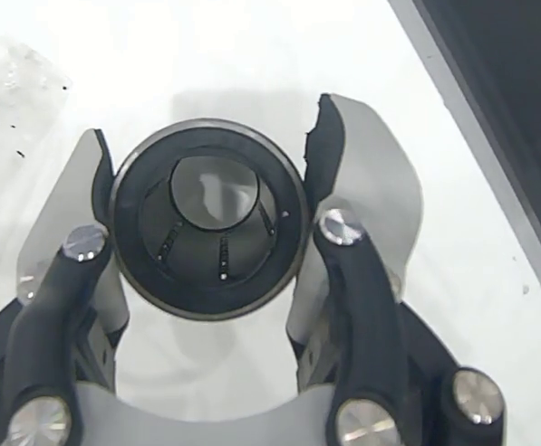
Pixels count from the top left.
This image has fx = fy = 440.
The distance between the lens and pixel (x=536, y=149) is 32 inches.
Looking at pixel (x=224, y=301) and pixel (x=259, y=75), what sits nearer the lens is pixel (x=224, y=301).
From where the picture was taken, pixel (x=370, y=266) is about 3 inches away.
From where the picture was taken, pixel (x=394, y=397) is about 3 inches away.
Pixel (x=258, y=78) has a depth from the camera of 7 inches.
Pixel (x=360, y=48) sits 7 inches from the camera.
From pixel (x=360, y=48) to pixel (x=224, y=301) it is 5 inches.
